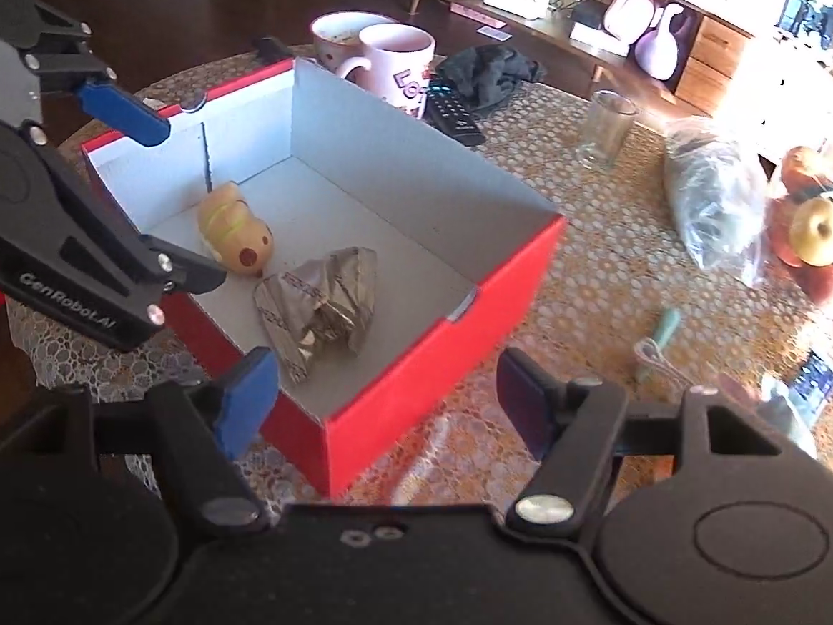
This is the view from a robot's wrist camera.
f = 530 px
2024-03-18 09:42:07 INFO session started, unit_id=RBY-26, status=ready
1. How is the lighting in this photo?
Bright light overexposes the upper right, while the upper left background is much darker.
2. Estimate the distance between the camera and the crumpled brown paper bag @ [323, 303]. Measure in centimetres. Digits only.
34.0
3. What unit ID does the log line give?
The unit ID in the log line is RBY-26.
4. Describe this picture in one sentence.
Black robot grippers with blue pads are held around an open red box with a white interior, which holds a crumpled wrapper and a small tan object on a table with a patterned lace cover, with mugs and other household items nearby.
5. What would you say the width of the crumpled brown paper bag @ [323, 303] is, in centimetres? Digits only.
8.1
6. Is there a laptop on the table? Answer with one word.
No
